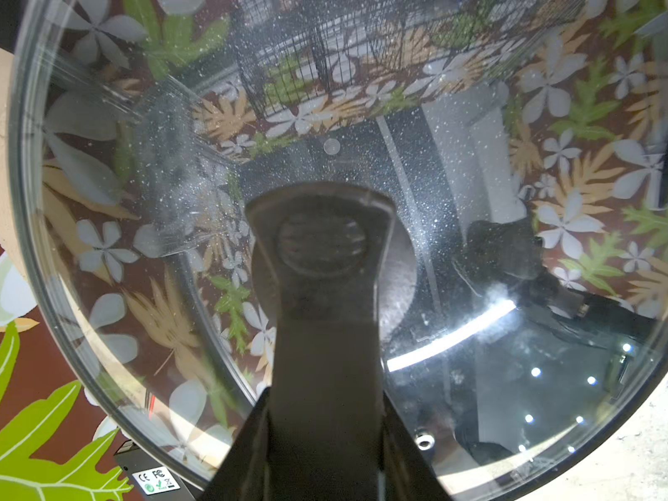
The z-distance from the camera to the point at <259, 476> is 0.069 meters.
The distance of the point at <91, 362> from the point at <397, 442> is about 0.163 meters.
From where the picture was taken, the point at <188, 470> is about 0.141 meters away.
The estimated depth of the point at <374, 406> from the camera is 0.080 meters.
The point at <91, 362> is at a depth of 0.146 meters.
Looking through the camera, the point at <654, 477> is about 0.268 meters away.
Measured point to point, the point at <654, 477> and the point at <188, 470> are 0.397 meters apart.
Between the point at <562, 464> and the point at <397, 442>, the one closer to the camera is the point at <397, 442>.
